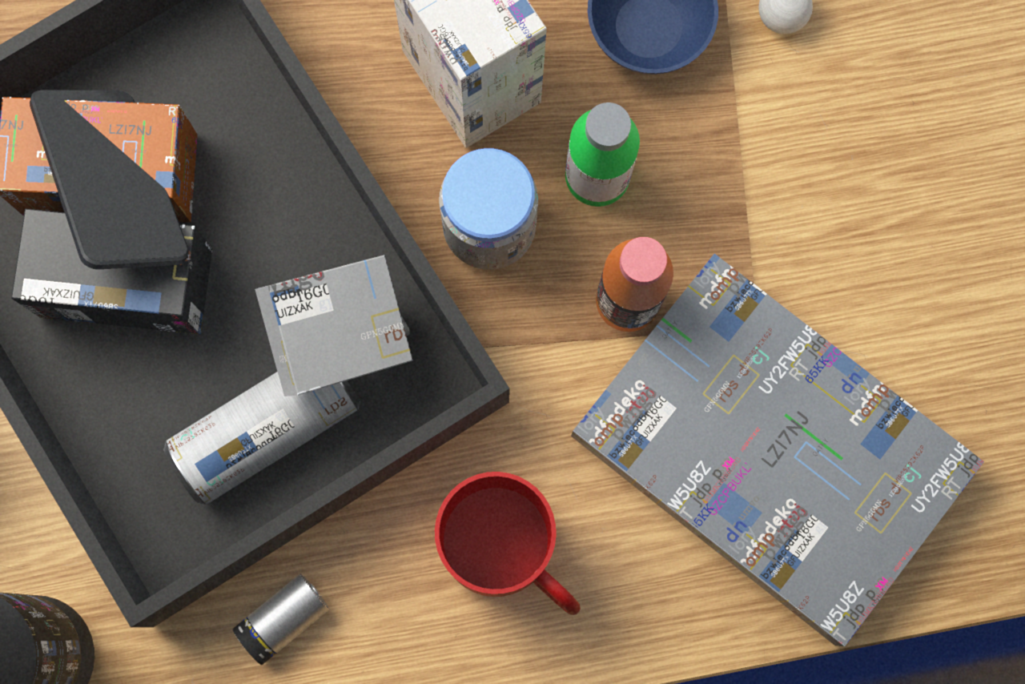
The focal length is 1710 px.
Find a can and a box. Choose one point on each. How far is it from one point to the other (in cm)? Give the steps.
Can: at (252, 435), depth ≈ 118.1 cm
Box: at (107, 291), depth ≈ 117.4 cm
Difference in the image plane ≈ 14.0 cm
Depth difference = 118.1 − 117.4 = 0.7 cm
Distance = √(difference in the image plane² + depth difference²) = √(14.0² + 0.7²) = 14.0 cm
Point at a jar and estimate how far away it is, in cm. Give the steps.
Location: (488, 208)
Opposite edges: (440, 209), (536, 209)
Span in the image = 536 − 440 = 96 px
Physical span ≈ 6.6 cm
Distance from the camera = focal length × physical span ÷ span in the image = 1710 × 6.6 ÷ 96 = 117.6 cm
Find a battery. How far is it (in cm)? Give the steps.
Location: (280, 619)
Opposite edges: (245, 648), (316, 589)
Span in the image = √((316 − 245)² + (648 − 589)²) = 92 px
Physical span ≈ 6.3 cm
Distance from the camera = focal length × physical span ÷ span in the image = 1710 × 6.3 ÷ 92 = 117.1 cm
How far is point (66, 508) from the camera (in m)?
1.152
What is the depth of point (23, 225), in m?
1.181
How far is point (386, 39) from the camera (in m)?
1.287
